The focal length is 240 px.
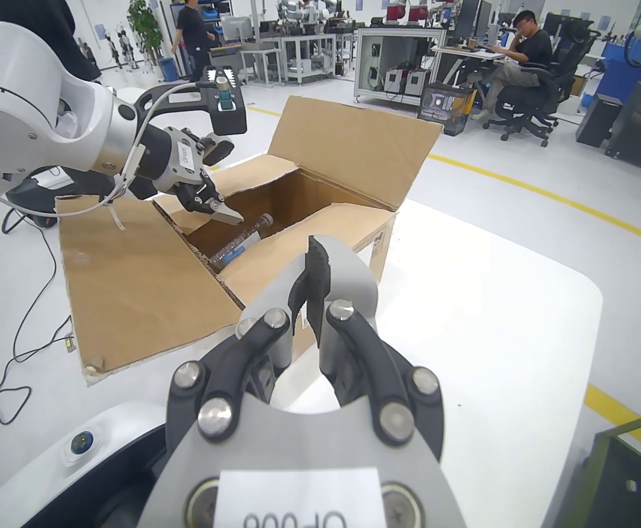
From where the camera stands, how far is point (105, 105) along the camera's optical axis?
19.7 cm

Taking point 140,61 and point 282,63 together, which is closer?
point 282,63

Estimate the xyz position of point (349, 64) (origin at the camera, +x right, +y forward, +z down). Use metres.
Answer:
(0.847, 4.772, -4.004)

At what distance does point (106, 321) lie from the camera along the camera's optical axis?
7.12 inches

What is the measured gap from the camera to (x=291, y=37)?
4169 millimetres

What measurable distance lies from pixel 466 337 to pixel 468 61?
3.365m

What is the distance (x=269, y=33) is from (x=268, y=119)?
9.820ft

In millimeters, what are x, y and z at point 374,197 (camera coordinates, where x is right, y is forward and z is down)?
(95, 350, -87)

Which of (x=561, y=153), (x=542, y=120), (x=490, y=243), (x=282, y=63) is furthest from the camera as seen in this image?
(x=282, y=63)

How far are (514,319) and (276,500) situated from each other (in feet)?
1.555

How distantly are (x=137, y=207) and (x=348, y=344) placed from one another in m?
0.393

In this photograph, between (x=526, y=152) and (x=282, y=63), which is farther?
(x=282, y=63)

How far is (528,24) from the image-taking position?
6.993ft

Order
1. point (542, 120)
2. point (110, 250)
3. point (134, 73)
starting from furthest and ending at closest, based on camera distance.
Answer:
point (134, 73), point (542, 120), point (110, 250)

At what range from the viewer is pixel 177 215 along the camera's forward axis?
0.346m

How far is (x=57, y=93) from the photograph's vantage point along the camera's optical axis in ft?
0.605

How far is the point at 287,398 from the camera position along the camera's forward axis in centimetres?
32.0

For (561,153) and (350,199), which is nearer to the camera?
(350,199)

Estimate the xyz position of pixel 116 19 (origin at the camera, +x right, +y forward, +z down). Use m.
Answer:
(-4.001, 4.477, -5.021)

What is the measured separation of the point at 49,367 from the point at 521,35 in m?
4.666

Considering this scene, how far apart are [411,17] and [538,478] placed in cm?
465.2

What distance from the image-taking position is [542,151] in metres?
2.150

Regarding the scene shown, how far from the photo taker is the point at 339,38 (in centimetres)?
449.7
